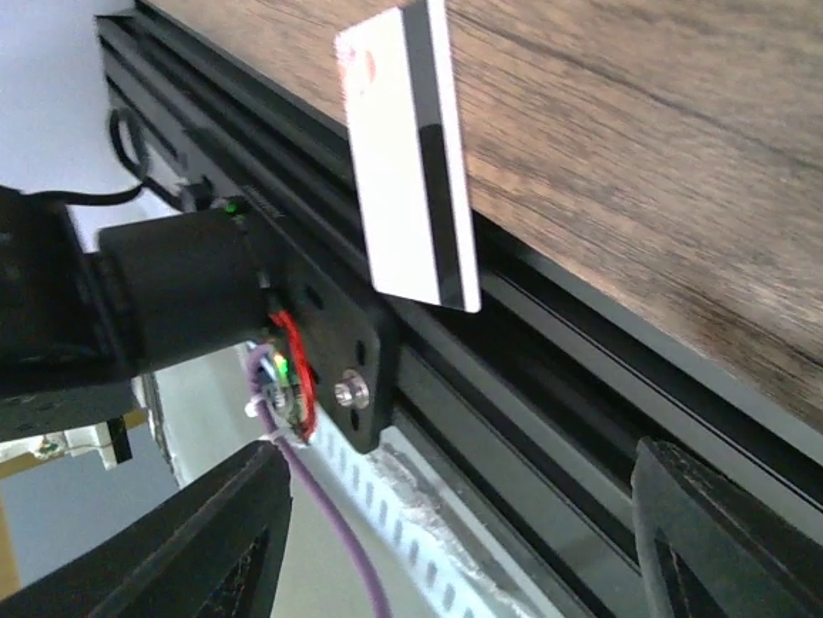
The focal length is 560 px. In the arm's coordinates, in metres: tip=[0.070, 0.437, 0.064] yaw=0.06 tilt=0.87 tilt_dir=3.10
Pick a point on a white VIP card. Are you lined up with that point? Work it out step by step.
White VIP card: at (393, 56)
Spot straight below the gripper: (654, 366)
Error right in the image ≈ -0.085 m
Error up in the image ≈ 0.069 m
Image right, in the arm's axes = (cos(yaw), sin(yaw)) = (cos(0.06), sin(0.06)) = (0.998, 0.060)
Image up, in the arm's axes = (-sin(yaw), cos(yaw)) = (-0.060, 0.998)
Move = error right · image right + error up · image up = -0.085 · (0.998, 0.060) + 0.069 · (-0.060, 0.998) = (-0.089, 0.064) m
Target = tip + move = (0.070, 0.437) + (-0.089, 0.064) = (-0.019, 0.501) m
Length of the move = √((-0.089)² + 0.064²) = 0.110 m
Lined up (within 0.02 m)? 0.110 ≥ 0.02, so no
